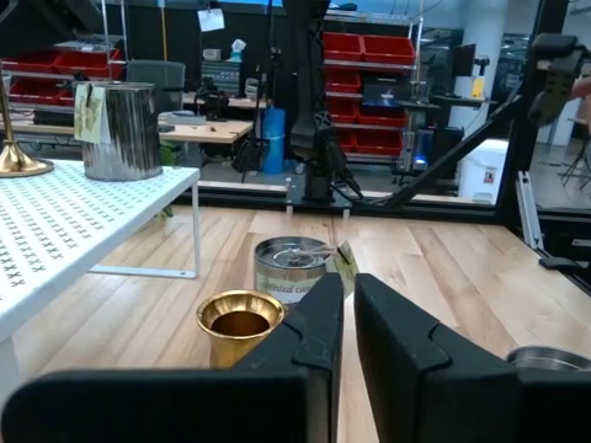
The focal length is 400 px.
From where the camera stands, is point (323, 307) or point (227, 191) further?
point (227, 191)

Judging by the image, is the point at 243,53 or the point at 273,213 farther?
the point at 243,53

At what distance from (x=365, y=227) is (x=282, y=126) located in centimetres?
399.8

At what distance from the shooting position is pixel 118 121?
36.9cm

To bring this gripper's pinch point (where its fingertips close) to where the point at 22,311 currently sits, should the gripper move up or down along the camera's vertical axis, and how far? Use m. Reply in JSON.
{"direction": "down", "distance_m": 0.023}

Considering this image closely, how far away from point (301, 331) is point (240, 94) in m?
4.94

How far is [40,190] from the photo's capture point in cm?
35.6

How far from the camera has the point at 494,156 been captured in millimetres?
3349

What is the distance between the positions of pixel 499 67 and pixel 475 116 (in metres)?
0.88

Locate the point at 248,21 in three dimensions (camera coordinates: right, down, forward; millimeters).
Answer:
(-528, -2243, 4498)

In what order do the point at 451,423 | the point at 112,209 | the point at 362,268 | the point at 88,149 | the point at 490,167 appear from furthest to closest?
the point at 490,167 → the point at 362,268 → the point at 88,149 → the point at 112,209 → the point at 451,423

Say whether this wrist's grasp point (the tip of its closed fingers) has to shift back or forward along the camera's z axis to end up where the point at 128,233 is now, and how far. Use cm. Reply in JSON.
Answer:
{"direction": "forward", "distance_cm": 19.4}

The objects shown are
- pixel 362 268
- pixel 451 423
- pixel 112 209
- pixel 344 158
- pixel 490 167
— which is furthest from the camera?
pixel 490 167

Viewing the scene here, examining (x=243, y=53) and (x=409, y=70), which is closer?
(x=409, y=70)

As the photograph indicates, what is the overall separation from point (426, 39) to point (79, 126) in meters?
4.46

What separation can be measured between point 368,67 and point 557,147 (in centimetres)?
203.3

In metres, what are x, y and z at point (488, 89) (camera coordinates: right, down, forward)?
(1.812, -1.245, 3.660)

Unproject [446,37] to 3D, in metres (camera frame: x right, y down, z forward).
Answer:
(1.576, -1.923, 4.089)

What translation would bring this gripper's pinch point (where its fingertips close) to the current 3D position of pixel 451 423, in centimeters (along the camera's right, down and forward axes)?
(0.4, 0.5, -6.1)

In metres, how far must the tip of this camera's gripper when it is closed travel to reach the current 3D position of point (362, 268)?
0.45

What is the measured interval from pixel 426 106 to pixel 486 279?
10.717ft

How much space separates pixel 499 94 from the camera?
385.3 cm

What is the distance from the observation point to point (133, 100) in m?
0.38

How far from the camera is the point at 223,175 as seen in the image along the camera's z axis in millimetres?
3327

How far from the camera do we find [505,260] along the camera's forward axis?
0.59 m

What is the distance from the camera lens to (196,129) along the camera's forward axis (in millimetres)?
2218

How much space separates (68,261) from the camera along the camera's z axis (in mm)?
234
